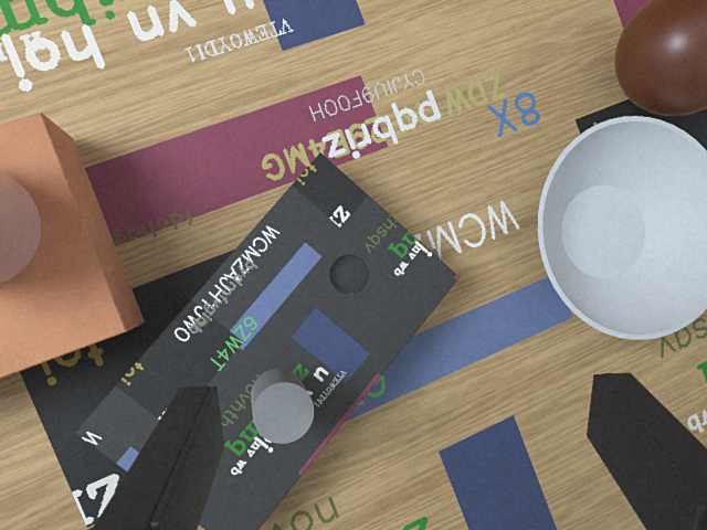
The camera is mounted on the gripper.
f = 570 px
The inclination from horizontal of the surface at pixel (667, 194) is 43 deg.
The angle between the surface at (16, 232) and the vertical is 0 deg.
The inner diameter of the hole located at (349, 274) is 1.6 cm.
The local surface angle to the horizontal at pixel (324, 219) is 0 deg.
